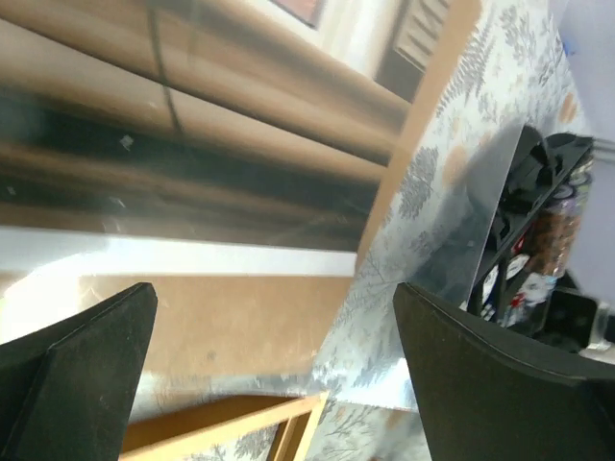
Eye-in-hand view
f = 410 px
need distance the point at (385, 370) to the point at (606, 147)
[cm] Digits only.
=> 64.2
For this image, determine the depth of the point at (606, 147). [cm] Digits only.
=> 77.5
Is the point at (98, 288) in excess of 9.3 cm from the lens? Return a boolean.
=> True
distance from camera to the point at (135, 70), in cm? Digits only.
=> 14.8
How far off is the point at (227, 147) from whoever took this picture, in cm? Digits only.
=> 18.9
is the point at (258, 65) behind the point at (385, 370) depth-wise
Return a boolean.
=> False
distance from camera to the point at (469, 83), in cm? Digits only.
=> 34.6
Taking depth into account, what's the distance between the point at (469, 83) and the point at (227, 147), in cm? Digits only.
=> 24.4
